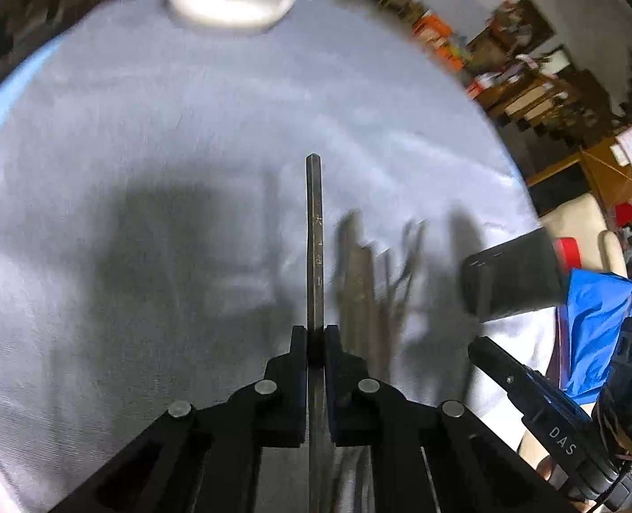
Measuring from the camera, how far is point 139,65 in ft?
0.520

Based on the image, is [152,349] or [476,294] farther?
[476,294]

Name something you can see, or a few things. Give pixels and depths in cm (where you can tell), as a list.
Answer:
- holder (512, 274): 20.2 cm
- blue cloth (597, 305)
- round table (132, 145): 14.3 cm

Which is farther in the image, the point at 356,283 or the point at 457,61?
the point at 457,61

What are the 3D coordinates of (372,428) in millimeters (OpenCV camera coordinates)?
(16, 47, 63)

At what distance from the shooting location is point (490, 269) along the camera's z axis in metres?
0.226

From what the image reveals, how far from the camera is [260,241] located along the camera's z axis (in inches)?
6.51

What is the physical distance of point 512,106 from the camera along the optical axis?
2082 millimetres

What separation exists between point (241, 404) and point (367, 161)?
0.220m

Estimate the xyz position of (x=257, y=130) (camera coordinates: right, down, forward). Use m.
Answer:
(-0.044, -0.096, 0.190)

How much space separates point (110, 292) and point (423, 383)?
0.225 meters

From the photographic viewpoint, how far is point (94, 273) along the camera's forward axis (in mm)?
114

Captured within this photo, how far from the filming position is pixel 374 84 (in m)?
0.292

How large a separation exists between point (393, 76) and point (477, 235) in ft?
0.841

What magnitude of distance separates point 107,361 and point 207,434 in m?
0.093

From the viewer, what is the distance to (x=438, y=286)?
8.94 inches

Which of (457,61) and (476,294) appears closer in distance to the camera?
(476,294)

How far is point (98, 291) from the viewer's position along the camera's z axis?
0.369 feet
